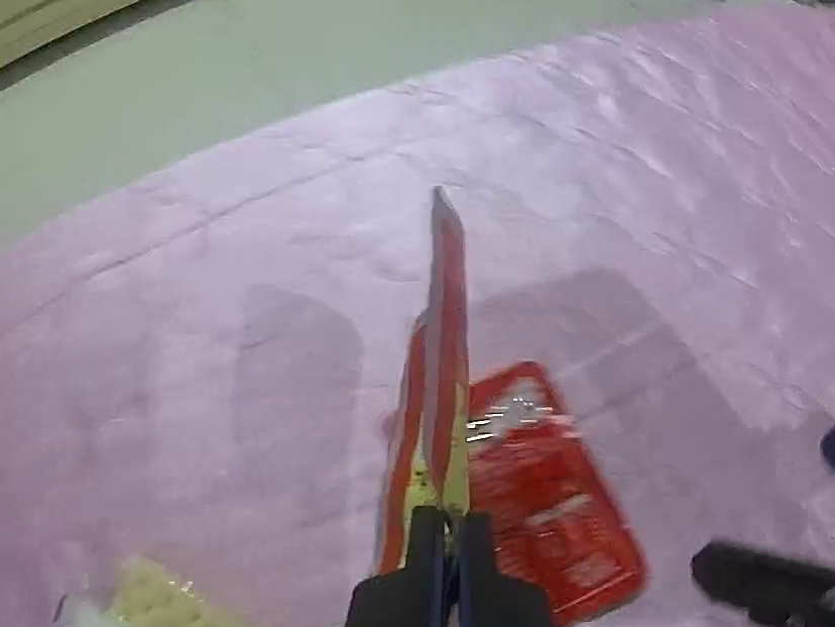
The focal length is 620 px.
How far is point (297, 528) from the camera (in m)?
0.202
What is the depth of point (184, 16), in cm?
107.3
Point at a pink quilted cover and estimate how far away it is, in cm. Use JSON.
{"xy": [747, 229], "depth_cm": 27.1}
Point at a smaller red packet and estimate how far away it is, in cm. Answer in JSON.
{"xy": [563, 534], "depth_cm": 18.8}
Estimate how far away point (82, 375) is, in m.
0.226
